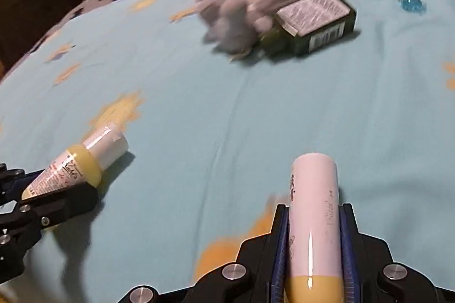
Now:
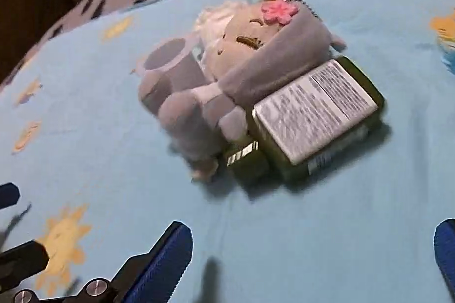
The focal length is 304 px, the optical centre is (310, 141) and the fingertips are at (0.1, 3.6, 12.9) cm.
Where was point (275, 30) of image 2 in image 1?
out of view
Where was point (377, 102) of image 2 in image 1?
[352, 10]
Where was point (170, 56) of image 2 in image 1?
out of view
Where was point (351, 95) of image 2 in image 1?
[335, 7]
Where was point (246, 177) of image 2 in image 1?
[271, 50]
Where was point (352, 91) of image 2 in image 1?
[336, 5]
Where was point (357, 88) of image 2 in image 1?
[339, 4]
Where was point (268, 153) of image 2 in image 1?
[285, 34]
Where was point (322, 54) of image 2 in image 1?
out of view
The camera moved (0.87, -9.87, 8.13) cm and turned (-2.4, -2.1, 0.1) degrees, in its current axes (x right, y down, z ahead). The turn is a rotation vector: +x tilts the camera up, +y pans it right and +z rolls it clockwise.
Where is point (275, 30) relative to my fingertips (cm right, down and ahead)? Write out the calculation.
Match in image 1: out of view, so can't triangulate
Estimated depth ≈ 15.3 cm
Right of the camera ≈ -1.8 cm
Down from the camera ≈ -5.9 cm
Offset = (right, down, depth) - fingertips = (-1.8, -5.9, 15.3) - (0.1, 3.6, 12.9) = (-1.9, -9.5, 2.4) cm
Would the fingertips close on that exact spot? no
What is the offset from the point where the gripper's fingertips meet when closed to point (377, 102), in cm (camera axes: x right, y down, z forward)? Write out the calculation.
Match in image 1: (352, 10)
Lens distortion: too large to triangulate
Estimated depth ≈ 14.7 cm
Right of the camera = (x - centre x) * depth / focal length = (377 - 310) * 14.7 / 304 = 3.2 cm
Down from the camera = (y - centre y) * depth / focal length = (102 - 141) * 14.7 / 304 = -1.9 cm
Offset = (right, down, depth) - fingertips = (3.2, -1.9, 14.7) - (0.1, 3.6, 12.9) = (3.1, -5.5, 1.8) cm
Would the fingertips close on that exact spot? no
